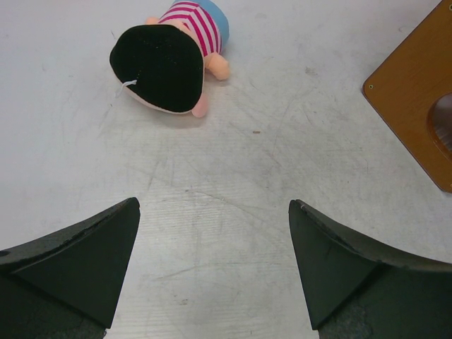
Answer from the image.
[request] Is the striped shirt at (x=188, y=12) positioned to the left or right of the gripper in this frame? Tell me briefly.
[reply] Easy: left.
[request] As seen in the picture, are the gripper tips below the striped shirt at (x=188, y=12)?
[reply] Yes.
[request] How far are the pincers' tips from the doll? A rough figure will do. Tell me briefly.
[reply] The doll is 212 mm away.
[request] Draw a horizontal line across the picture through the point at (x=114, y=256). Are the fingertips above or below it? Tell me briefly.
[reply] The fingertips appear above the point at (x=114, y=256) in the picture.
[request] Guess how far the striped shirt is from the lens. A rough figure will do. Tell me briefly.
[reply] Its depth is about 333 mm.
